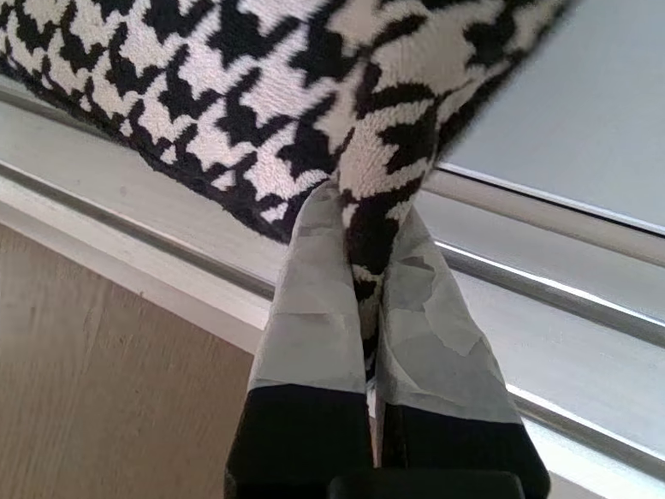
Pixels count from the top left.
Q1. What depth does the camera see the point at [219, 405] at? [meters] Round it.
A1. 0.33

Q2. Please identify which of the point at [453, 204] and the point at [127, 439] is nearest the camera.
A2. point at [453, 204]

Q3. In terms of depth, which comes first from the camera: the point at [229, 335] or the point at [648, 299]?
A3. point at [648, 299]

